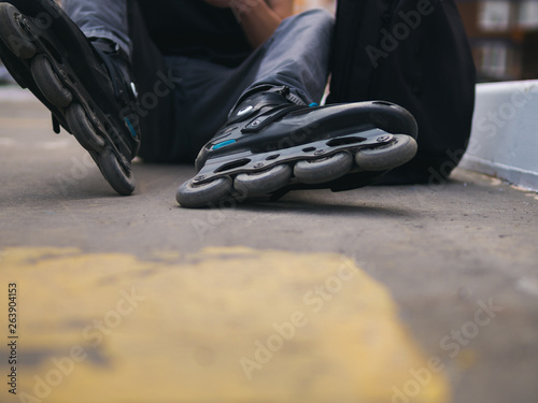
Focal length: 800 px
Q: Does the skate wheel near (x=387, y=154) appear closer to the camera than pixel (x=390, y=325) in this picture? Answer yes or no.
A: No
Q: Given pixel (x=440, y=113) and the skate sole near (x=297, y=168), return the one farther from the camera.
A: Pixel (x=440, y=113)
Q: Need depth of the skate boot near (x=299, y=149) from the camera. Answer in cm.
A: 103.0 cm
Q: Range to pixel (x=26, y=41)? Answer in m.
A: 0.981 m
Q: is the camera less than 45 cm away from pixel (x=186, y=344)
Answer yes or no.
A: No
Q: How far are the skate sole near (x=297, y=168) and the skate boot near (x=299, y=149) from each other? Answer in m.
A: 0.041 m
